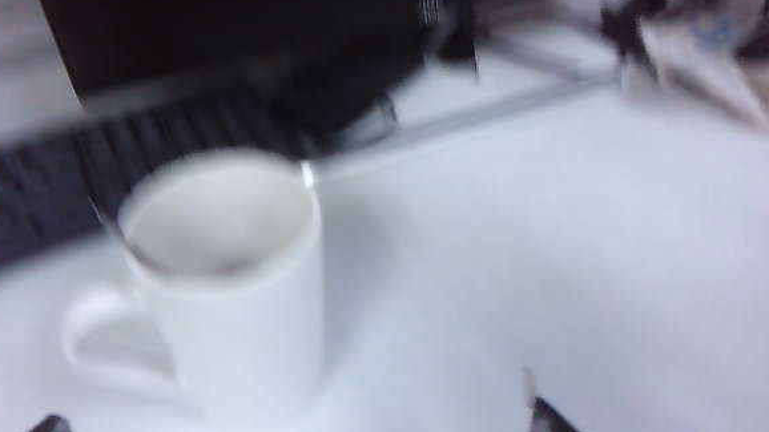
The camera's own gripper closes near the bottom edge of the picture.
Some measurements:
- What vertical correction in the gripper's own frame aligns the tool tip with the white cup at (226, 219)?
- Shift 3.4in down.
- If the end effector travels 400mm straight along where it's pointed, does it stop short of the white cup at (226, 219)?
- no
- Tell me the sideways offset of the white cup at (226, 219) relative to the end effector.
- Approximately 2.3in to the left.
